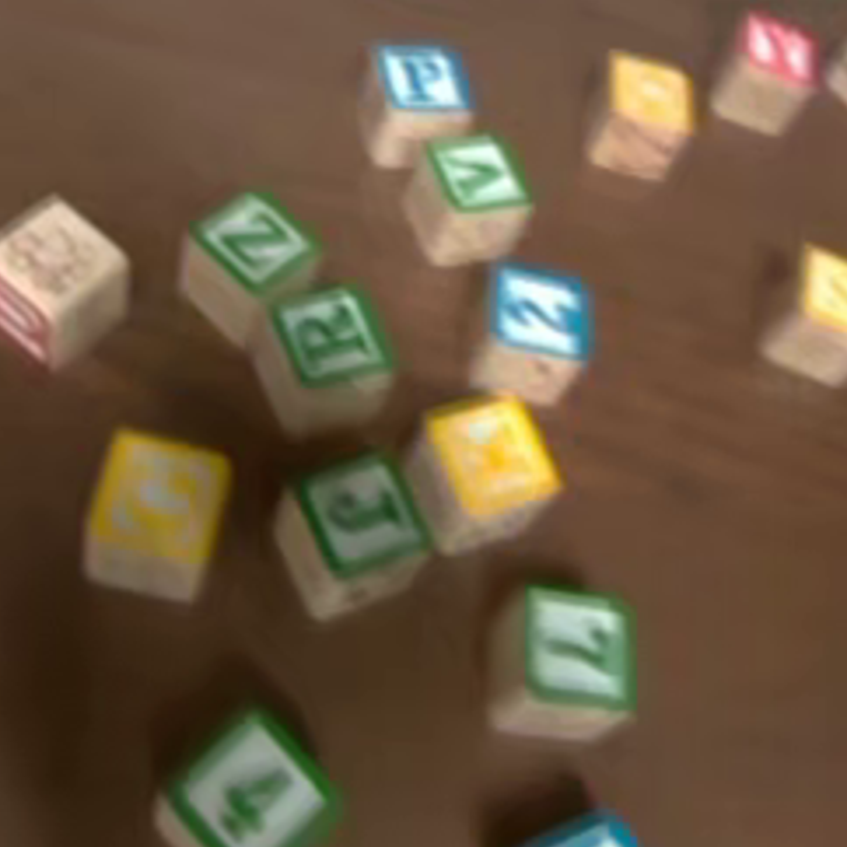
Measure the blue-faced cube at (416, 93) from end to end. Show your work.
Actual span ≈ 3.9 cm
Opposite edges: (416, 43), (416, 152)
Span in the image = 152 - 43 = 109 px
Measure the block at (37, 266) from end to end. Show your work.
Actual span ≈ 4.1 cm
Opposite edges: (2, 231), (103, 333)
Span in the image = √((103 - 2)² + (333 - 231)²) = 144 px
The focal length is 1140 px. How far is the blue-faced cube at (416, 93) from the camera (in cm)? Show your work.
Depth = focal length × actual span / span in the image = 1140 × 3.9 / 109 = 40.8 cm
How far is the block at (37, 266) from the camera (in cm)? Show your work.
Depth = focal length × actual span / span in the image = 1140 × 4.1 / 144 = 32.5 cm
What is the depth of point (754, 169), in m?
0.458
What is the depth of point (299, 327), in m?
0.328
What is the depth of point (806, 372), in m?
0.405
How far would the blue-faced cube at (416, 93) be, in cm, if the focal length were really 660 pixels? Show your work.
Depth = focal length × actual span / span in the image = 660 × 3.9 / 109 = 23.6 cm
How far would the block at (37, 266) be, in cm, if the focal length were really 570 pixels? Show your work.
Depth = focal length × actual span / span in the image = 570 × 4.1 / 144 = 16.2 cm
